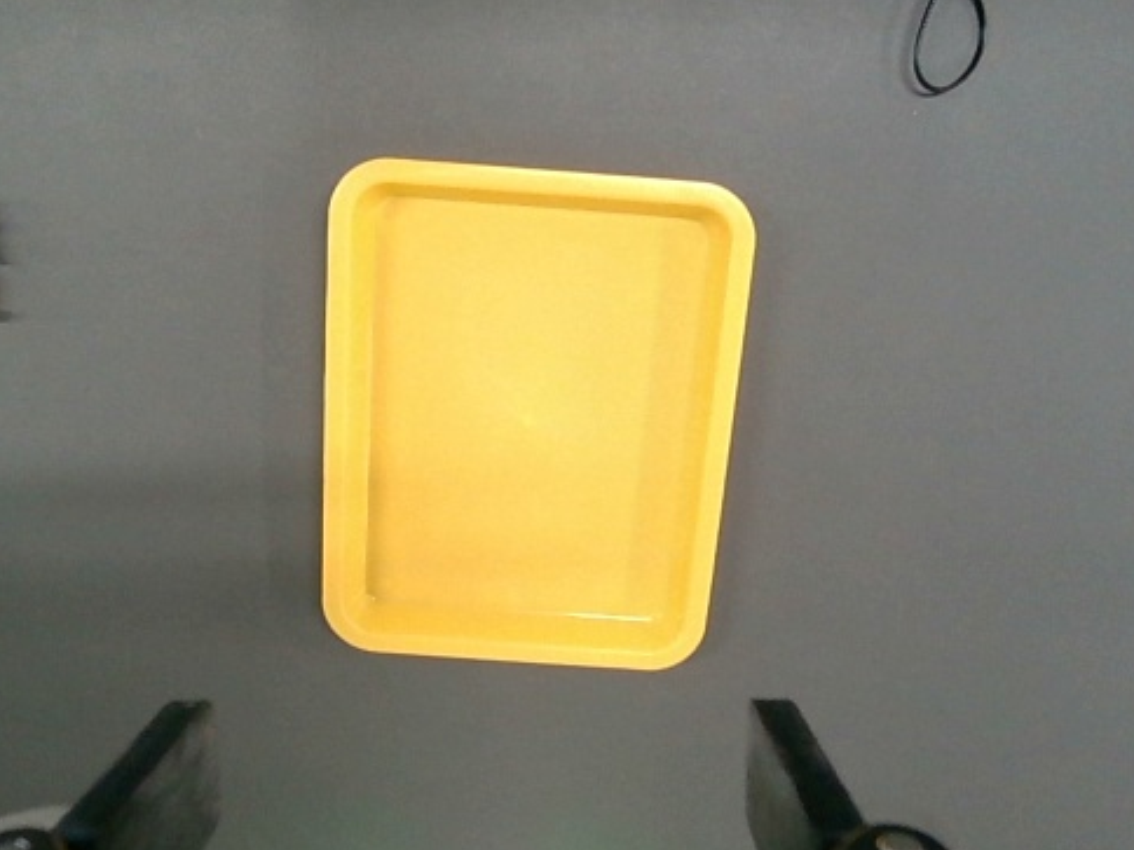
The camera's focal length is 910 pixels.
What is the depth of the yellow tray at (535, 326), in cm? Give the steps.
Actual size ≈ 33.4 cm
Edges: (511, 658), (546, 172)
Size in pixels = sqrt((546 - 511)^2 + (658 - 172)^2) = 487 px
Distance = focal length * actual size / size in pixels = 910 * 33.4 / 487 = 62.4 cm
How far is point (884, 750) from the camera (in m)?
0.684
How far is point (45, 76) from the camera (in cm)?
57.4
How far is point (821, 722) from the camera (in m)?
0.679
